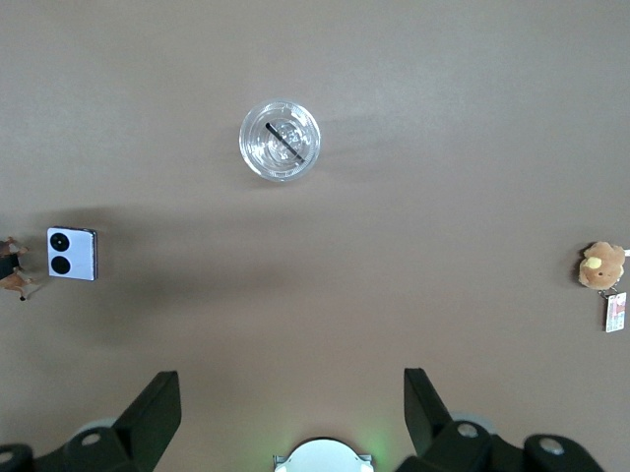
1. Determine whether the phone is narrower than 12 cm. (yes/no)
Yes
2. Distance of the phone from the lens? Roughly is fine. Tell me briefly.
The depth of the phone is 63 cm.
